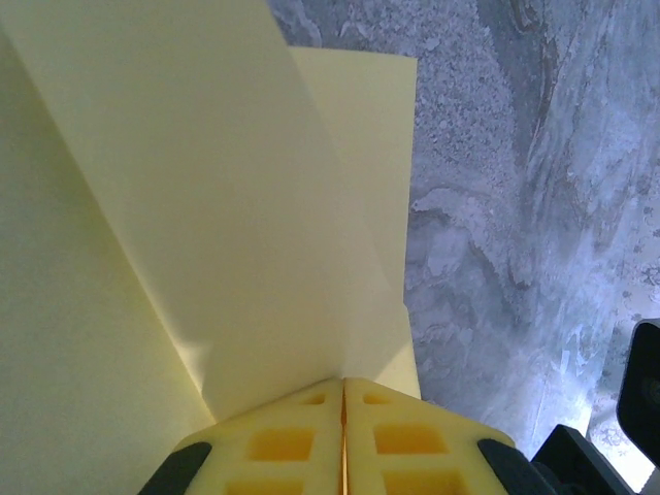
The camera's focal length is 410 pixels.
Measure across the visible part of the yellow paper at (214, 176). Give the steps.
Real size ≈ 3.8 cm
Edge pixels: (112, 230), (320, 121)
Apparent size = √((320 - 112)² + (230 - 121)²) = 235 px
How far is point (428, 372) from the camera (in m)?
0.134
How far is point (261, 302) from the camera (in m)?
0.072
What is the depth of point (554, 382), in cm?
28.6
